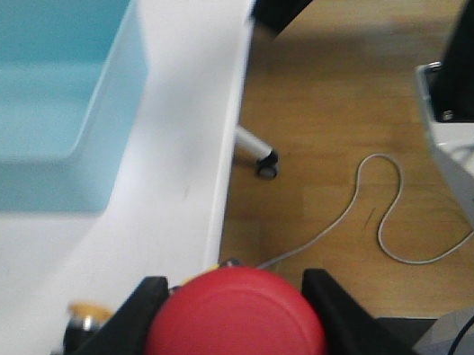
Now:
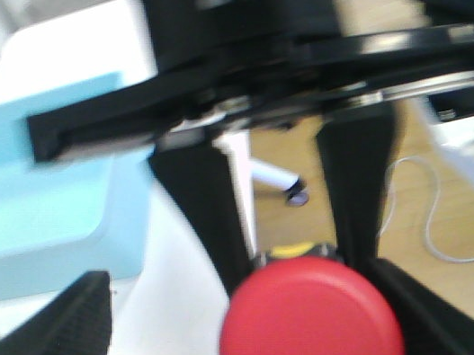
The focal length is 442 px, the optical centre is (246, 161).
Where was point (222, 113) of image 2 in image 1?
moved
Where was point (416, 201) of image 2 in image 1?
[379, 198]
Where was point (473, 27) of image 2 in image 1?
moved
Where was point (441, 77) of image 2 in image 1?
moved
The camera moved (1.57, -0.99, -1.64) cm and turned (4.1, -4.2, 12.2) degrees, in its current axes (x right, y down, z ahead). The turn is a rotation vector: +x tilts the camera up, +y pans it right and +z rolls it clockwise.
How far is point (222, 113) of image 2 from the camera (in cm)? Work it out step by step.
Same point in image 1: it moved, so can't triangulate
Depth by eye ≈ 16.1 cm
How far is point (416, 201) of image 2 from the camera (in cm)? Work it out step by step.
Same point in image 1: (379, 198)
Lens distortion: small
Corrected for the turn = (379, 198) rotated by (-4.1, 4.2, -12.2) degrees = (424, 198)
Shift in x = 424 - 416 = 8 px, too small to triangulate
Depth by eye ≈ 124.3 cm
